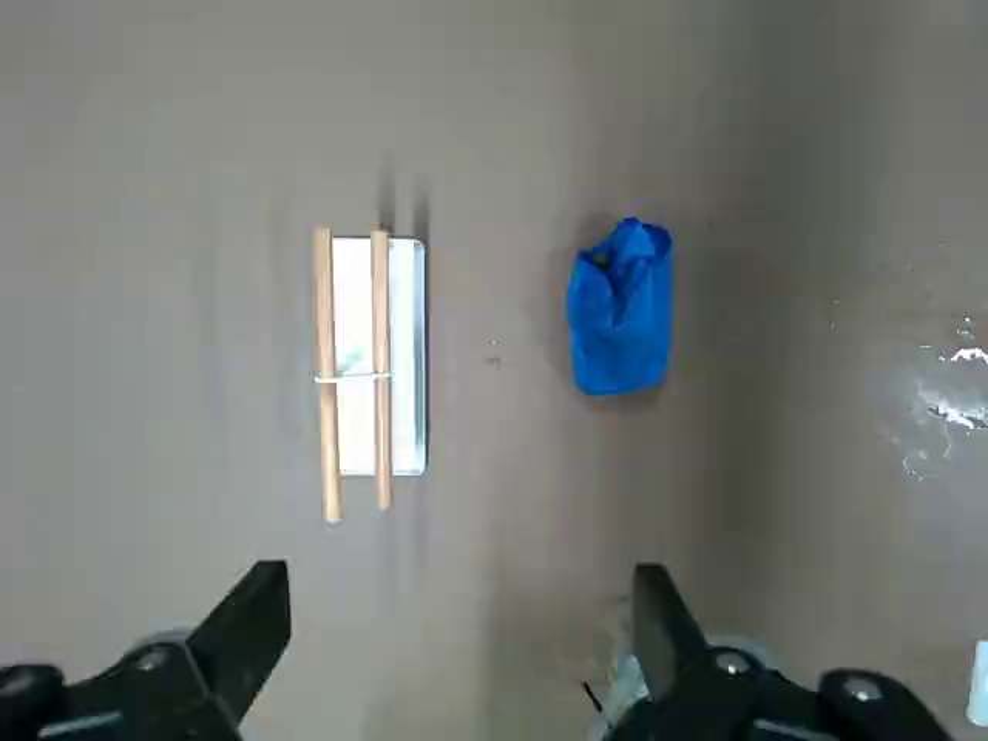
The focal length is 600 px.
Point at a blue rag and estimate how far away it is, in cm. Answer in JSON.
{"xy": [619, 297], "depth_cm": 57.0}
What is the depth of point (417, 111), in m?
0.577
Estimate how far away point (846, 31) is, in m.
0.573
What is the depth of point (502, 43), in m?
0.569
